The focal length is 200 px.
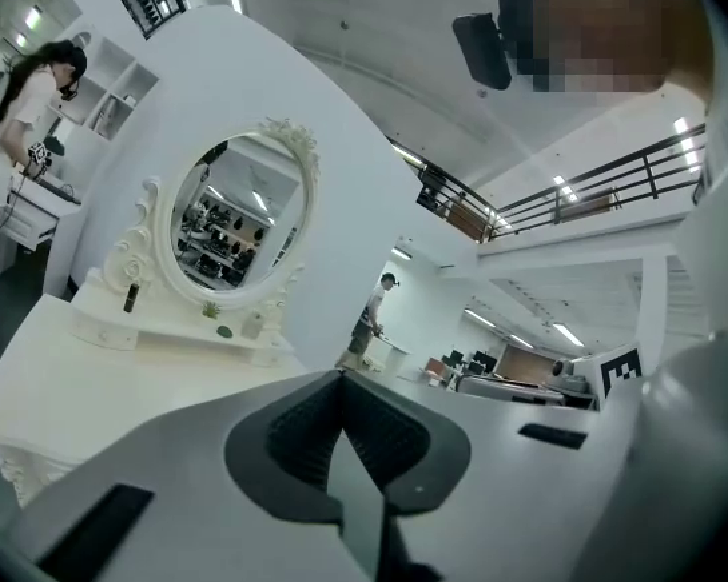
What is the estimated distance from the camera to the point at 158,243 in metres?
0.372

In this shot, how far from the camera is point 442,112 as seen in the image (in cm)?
328.3

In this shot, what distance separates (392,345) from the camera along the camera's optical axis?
331.9 centimetres

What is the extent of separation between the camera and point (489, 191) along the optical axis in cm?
417.7

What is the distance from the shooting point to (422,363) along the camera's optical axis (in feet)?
13.740

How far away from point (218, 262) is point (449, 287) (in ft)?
14.542

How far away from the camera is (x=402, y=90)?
125.46 inches

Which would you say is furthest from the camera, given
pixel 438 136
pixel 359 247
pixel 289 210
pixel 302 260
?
pixel 438 136

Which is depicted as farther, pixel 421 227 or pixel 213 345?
pixel 421 227

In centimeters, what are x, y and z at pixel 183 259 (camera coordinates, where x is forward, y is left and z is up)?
(47.0, 54.5, 8.4)

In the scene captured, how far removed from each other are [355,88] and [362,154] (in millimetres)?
4859

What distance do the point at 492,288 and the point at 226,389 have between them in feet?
13.761

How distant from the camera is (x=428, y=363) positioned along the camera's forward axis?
4.201 meters

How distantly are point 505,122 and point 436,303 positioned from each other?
3957mm

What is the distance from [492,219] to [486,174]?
5.274 ft

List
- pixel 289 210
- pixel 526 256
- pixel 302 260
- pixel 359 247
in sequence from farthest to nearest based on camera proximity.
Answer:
pixel 526 256
pixel 359 247
pixel 302 260
pixel 289 210

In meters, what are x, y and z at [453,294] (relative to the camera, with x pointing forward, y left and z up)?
(4.340, -1.991, -0.096)

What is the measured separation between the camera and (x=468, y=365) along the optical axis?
17.545 ft

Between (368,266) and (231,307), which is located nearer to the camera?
(231,307)

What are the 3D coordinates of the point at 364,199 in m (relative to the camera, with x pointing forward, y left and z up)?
(1.023, -0.005, 0.497)

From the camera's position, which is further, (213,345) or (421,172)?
(421,172)

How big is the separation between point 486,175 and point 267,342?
544.8cm

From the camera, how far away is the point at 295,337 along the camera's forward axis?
3.168 feet
